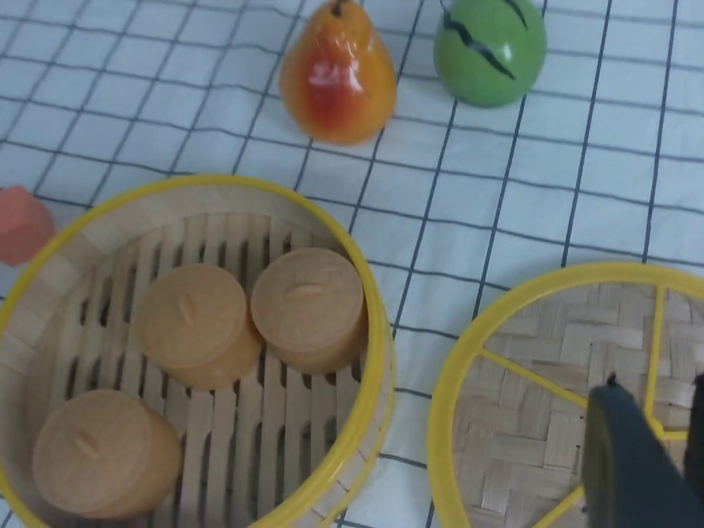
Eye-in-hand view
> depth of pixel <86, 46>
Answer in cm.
About 58.6 centimetres
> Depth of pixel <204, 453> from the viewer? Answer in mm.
About 380 millimetres
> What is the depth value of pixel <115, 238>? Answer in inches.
About 17.2 inches
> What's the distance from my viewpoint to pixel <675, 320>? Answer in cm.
About 36.5 centimetres
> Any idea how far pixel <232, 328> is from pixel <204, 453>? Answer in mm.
About 76 millimetres
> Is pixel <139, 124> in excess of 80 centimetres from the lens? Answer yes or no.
No
